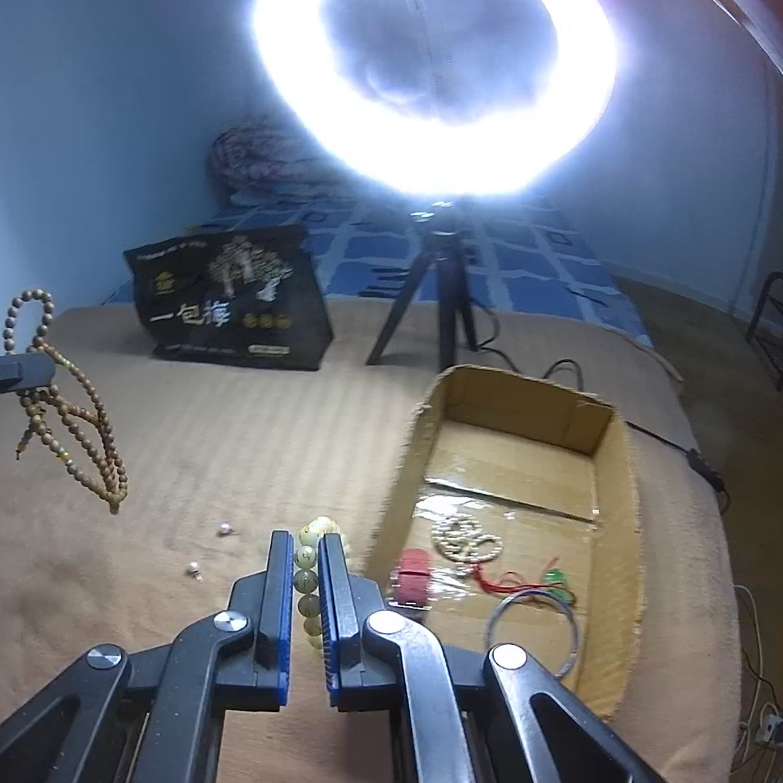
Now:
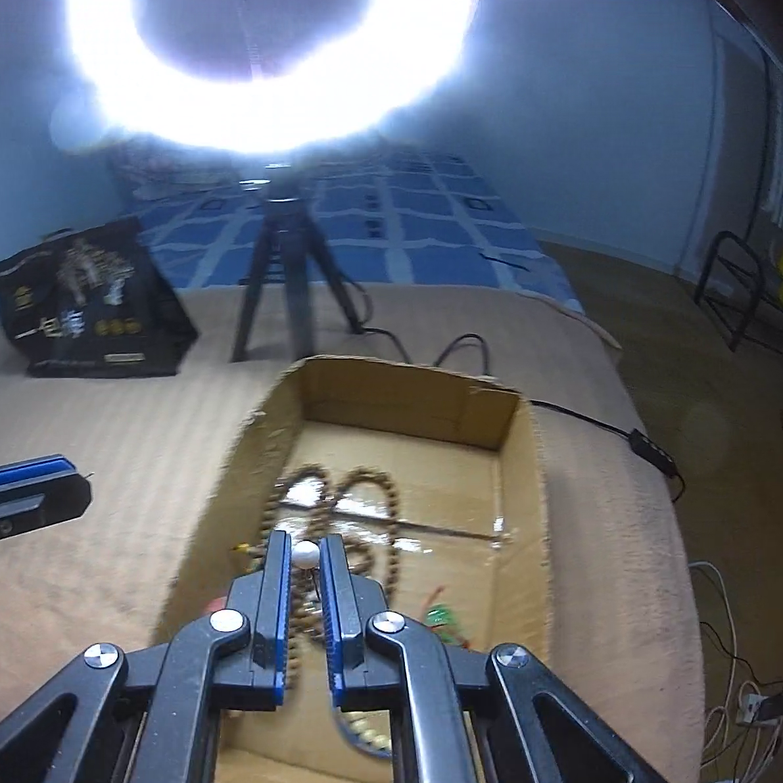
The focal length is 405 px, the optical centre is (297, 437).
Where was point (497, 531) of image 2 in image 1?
[595, 516]
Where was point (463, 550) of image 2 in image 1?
[569, 529]
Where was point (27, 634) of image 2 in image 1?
[176, 593]
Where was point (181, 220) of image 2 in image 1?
hidden
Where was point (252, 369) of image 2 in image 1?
[388, 372]
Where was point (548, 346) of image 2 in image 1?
[625, 375]
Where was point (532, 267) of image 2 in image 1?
[610, 302]
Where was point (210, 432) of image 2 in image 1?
[359, 423]
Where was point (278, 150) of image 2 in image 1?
[447, 192]
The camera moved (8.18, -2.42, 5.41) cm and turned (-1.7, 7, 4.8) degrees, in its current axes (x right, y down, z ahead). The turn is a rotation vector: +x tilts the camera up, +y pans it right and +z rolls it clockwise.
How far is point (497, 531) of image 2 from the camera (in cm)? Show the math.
Match in image 1: (595, 516)
Lens distortion: too large to triangulate
Depth ≈ 23.8 cm
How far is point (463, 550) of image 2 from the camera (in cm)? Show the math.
Match in image 1: (569, 529)
Lens distortion: too large to triangulate
Depth ≈ 23.6 cm
